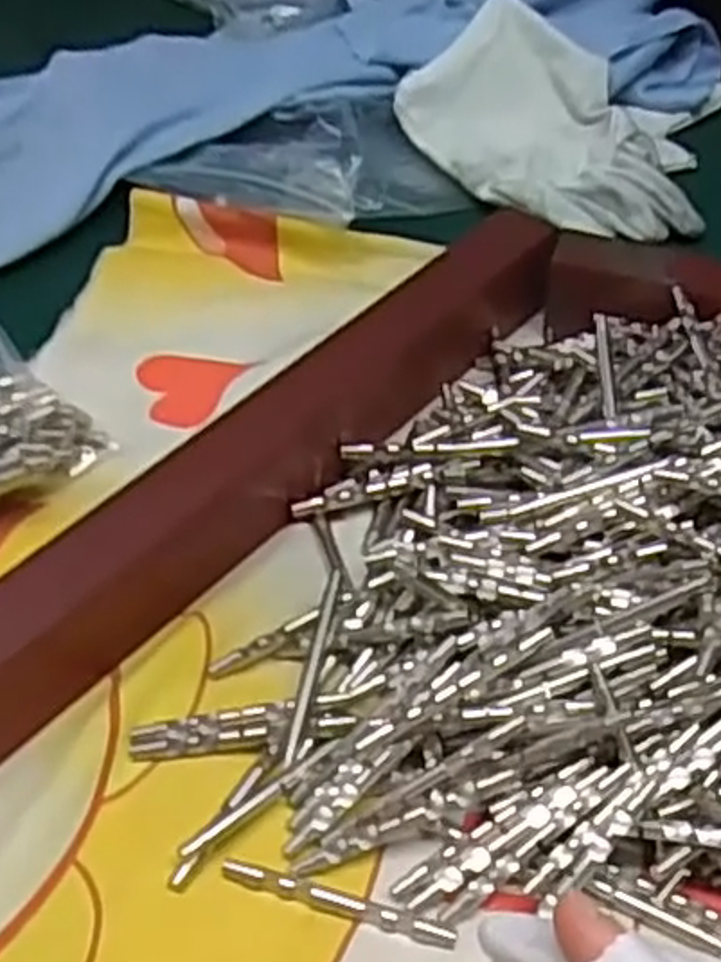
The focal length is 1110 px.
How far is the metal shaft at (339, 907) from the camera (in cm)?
31.1
